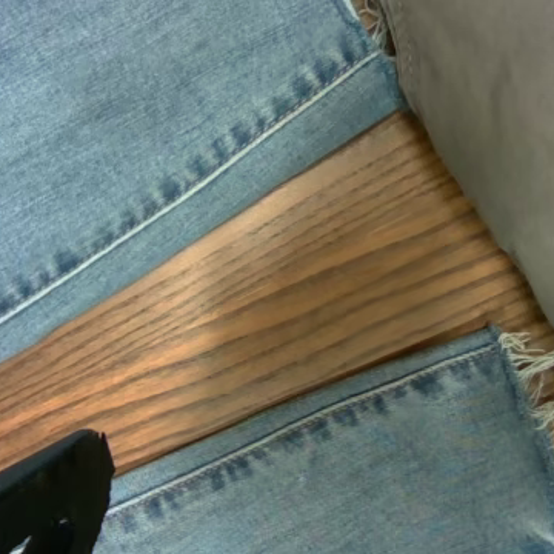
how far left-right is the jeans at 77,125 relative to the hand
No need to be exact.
left 96 mm
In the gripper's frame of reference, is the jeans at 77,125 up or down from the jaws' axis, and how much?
up 46 mm
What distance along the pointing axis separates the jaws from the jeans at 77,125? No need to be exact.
about 112 mm
